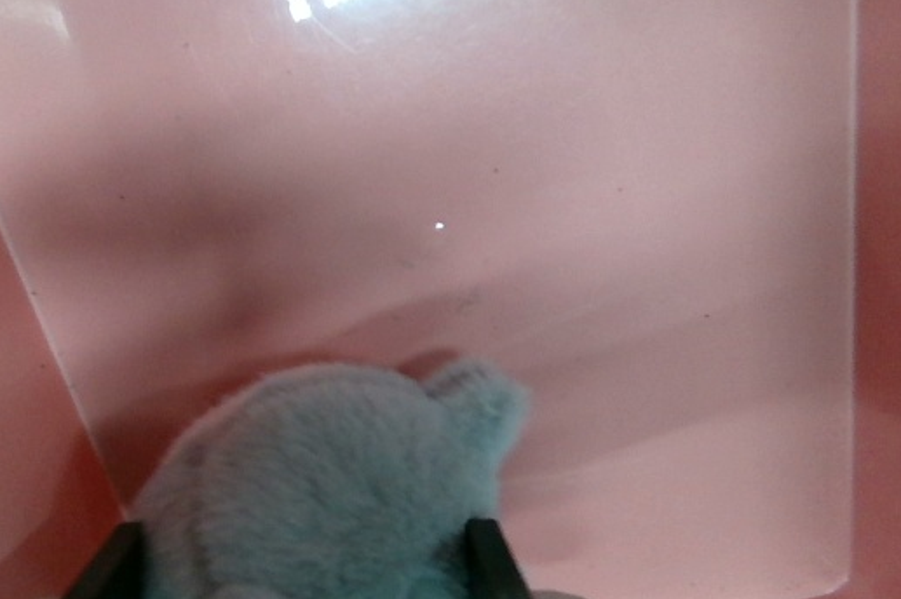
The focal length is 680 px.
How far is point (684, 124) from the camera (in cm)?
16.7
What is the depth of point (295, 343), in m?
0.186
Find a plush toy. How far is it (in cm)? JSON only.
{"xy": [304, 514], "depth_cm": 13.2}
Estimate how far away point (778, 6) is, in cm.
15.7
